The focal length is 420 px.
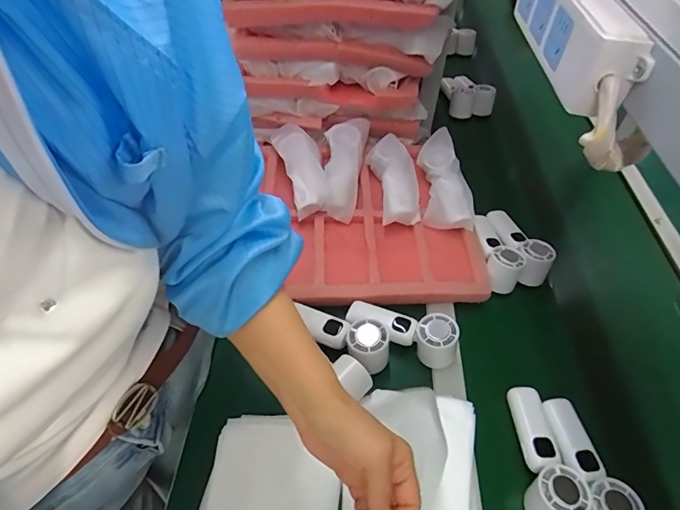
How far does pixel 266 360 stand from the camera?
1.182ft

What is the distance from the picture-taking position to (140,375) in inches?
15.12

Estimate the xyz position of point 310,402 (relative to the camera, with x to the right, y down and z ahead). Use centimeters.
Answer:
(-2.3, 11.8, 34.4)

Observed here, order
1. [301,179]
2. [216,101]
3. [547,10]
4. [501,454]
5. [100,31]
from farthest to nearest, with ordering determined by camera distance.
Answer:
1. [301,179]
2. [501,454]
3. [547,10]
4. [216,101]
5. [100,31]

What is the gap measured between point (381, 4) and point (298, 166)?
27.0cm

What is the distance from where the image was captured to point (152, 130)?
0.208 meters

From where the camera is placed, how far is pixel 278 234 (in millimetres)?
382

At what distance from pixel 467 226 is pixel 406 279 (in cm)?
16.0

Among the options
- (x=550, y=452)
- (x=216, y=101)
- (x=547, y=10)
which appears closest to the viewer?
(x=216, y=101)

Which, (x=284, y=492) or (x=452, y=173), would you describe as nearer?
(x=284, y=492)

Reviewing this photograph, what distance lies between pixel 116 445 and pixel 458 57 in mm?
1276

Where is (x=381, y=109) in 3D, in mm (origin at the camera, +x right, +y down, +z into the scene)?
(75, -262, 758)

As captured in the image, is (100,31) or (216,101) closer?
(100,31)

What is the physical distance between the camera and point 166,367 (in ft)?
1.358

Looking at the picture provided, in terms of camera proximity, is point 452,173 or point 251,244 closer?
point 251,244

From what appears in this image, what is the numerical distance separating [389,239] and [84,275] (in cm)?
50.0

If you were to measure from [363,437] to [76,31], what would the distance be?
0.984ft

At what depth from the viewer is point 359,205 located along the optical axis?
71.7cm

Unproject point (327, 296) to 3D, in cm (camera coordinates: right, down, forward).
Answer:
(-1.6, 6.0, 60.9)

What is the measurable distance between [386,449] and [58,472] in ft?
0.818

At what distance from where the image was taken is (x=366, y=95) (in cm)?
75.0

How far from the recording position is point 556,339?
594 millimetres

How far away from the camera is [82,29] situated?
170 millimetres
